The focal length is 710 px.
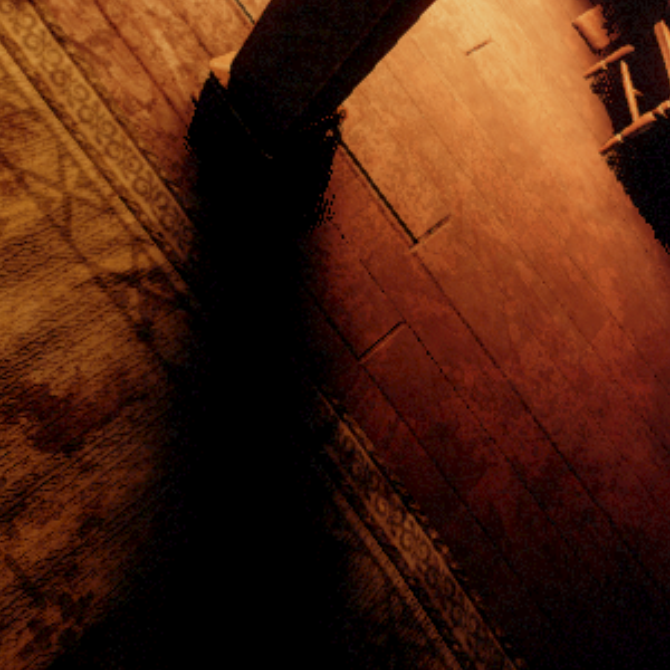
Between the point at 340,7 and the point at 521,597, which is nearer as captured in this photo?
the point at 340,7

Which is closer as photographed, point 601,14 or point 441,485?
point 441,485

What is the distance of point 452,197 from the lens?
9.54 ft

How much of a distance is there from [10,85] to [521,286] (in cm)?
202

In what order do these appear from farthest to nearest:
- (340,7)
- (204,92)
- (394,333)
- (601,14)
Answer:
(601,14) → (394,333) → (204,92) → (340,7)

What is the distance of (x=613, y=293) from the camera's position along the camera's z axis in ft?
10.6

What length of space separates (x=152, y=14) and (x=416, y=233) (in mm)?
1242

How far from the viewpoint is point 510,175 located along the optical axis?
3.12m

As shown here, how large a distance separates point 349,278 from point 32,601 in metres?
1.35

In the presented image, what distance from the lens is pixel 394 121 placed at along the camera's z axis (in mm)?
2871

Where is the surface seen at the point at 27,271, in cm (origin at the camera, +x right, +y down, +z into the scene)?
(-84, -18, 201)

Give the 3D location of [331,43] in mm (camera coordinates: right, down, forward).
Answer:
(-5, -818, 1923)

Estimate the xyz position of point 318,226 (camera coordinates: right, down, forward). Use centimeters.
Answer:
(-5, -40, 255)

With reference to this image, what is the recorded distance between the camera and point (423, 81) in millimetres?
3024

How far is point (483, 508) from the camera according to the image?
8.38ft

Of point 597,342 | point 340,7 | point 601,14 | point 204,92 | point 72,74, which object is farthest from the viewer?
point 601,14

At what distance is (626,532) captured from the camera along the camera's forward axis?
285cm

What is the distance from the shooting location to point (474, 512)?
2533mm

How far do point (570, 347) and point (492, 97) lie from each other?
3.98ft

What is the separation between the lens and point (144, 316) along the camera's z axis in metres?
2.12

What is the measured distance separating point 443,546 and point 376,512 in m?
0.28

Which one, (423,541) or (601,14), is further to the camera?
(601,14)

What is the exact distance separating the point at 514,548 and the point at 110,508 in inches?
55.0
